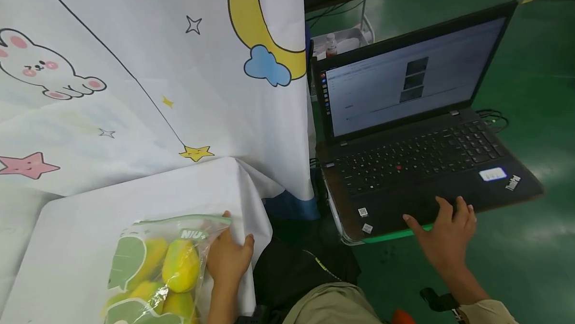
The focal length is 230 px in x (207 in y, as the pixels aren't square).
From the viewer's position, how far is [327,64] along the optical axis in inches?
16.44

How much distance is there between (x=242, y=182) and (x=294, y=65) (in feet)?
1.150

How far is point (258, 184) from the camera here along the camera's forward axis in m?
0.682

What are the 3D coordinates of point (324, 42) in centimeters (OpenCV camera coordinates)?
(19.1, -68.8, 116.8)

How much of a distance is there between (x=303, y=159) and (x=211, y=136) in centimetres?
22.4

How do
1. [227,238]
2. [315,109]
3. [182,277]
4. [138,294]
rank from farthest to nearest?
[315,109] > [227,238] > [182,277] > [138,294]

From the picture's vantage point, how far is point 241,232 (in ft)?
1.601

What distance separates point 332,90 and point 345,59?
0.224ft

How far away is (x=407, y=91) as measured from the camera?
1.648ft

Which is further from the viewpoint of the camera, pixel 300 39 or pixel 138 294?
pixel 138 294

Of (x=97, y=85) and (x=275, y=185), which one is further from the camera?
(x=275, y=185)

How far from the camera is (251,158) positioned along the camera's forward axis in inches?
26.32

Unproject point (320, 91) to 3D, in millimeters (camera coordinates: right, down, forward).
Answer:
(67, -160, 460)

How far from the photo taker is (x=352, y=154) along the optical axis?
1.859 feet

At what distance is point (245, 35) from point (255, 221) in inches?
17.49

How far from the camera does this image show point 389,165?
54.0 cm

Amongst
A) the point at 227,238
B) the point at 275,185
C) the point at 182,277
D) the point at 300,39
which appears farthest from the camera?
the point at 275,185

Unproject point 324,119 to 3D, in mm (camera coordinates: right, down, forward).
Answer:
(86, -109, 527)

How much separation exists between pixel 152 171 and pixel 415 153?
0.703 m

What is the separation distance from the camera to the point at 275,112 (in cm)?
43.8

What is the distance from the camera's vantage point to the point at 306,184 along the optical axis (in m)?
0.648

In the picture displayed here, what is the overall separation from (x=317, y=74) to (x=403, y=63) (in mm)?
173

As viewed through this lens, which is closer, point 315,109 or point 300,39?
point 300,39
